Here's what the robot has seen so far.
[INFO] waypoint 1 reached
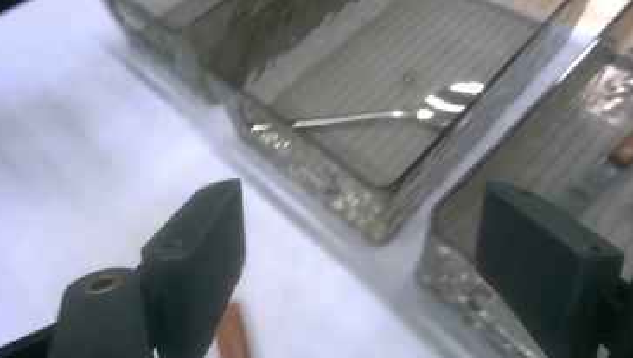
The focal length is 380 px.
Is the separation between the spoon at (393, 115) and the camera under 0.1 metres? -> Nope.
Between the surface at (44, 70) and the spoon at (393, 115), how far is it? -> 0.342 metres.
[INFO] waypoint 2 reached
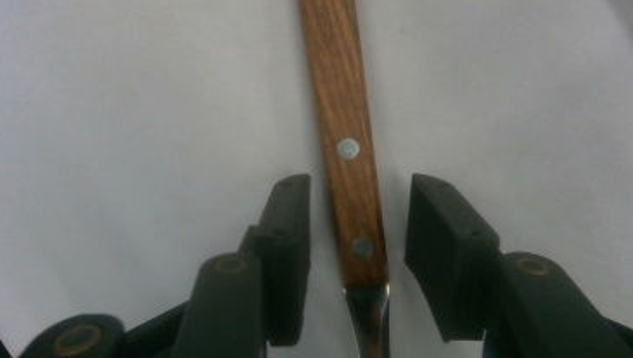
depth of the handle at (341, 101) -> 0.104 metres.
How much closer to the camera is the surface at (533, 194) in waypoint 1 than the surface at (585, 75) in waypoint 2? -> 0.024 metres.
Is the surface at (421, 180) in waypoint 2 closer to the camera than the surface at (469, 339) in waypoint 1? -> Yep.
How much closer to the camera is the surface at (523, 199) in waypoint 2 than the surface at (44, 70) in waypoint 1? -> 0.259 metres.
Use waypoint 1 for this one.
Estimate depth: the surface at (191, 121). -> 0.315 metres.
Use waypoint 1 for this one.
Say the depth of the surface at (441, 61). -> 0.312 metres.
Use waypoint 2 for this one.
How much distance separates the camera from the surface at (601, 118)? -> 0.113 metres.
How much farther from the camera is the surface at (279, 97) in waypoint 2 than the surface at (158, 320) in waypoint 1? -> 0.048 metres.
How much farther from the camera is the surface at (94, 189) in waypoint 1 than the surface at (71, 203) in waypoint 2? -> 0.174 metres.
